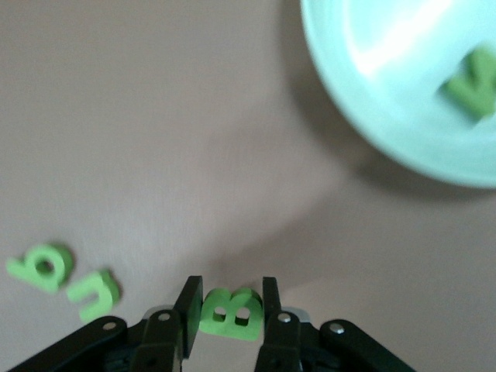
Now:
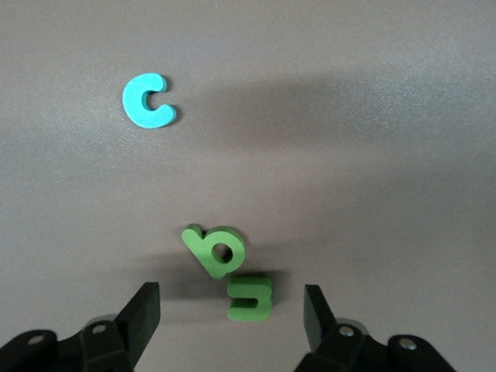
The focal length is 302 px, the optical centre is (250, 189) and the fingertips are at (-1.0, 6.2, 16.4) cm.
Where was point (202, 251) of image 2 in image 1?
[29, 276]
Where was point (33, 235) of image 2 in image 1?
out of view
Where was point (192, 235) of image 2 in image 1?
[16, 267]
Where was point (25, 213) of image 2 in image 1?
out of view
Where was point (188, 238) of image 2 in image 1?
[14, 271]
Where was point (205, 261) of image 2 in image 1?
[36, 283]
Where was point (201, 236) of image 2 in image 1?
[23, 264]
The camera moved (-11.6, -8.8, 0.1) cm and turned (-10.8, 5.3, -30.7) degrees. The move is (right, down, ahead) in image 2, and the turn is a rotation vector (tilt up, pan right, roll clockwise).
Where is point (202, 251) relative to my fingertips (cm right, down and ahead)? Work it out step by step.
Same point in image 1: (29, 276)
Lens distortion: small
With the camera's turn undone = (29, 276) rotated by (10.8, -5.3, 30.7) degrees = (-16, 83)
Disparity in x = -16 − 202 = -218 px
Pixels from centre = -16 − 250 = -266 px
Depth = (focal length × move right − pixels from centre × move ahead) / disparity = (302 × (-11.6) − (-266) × 0.1) / (-218) = (-3503.2 − (-26.6)) / (-218) = -3476.6 / (-218) = 15.9 cm
Right of the camera = (x − centre x) × depth / focal length = (202 − 250) × 15.9 / 302 = -2.5 cm
Down from the camera = (y − centre y) × depth / focal length = (251 − 189) × 15.9 / 302 = 3.3 cm
From the fingertips = (right, down, depth) − fingertips = (-2.5, 3.3, 15.9) − (-1.0, 6.2, 16.4) = (-1.5, -2.9, -0.5) cm
Is that point where the fingertips would close? no
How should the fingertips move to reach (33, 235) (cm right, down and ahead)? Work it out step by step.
Same point in image 1: out of view, so can't triangulate
Depth ≈ 15.9 cm
Right of the camera ≈ -11.6 cm
Down from the camera ≈ 2.5 cm
From the fingertips = (right, down, depth) − fingertips = (-11.6, 2.5, 15.9) − (-1.0, 6.2, 16.4) = (-10.6, -3.7, -0.5) cm
Is that point where the fingertips would close? no
